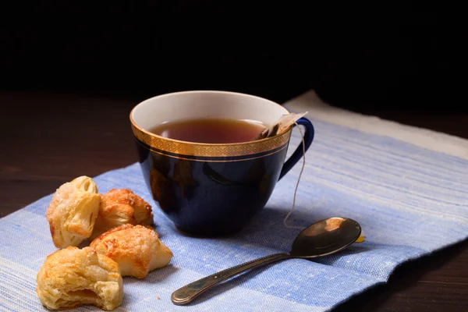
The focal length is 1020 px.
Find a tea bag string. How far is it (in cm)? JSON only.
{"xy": [297, 182], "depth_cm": 65.6}
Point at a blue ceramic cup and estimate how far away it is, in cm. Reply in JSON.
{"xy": [211, 166], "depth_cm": 60.1}
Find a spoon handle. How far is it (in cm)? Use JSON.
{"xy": [219, 277], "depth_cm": 57.9}
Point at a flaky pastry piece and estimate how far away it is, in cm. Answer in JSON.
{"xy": [133, 249], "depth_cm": 58.3}
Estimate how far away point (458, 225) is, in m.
0.666
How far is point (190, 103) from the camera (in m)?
0.676
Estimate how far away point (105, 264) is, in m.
0.565
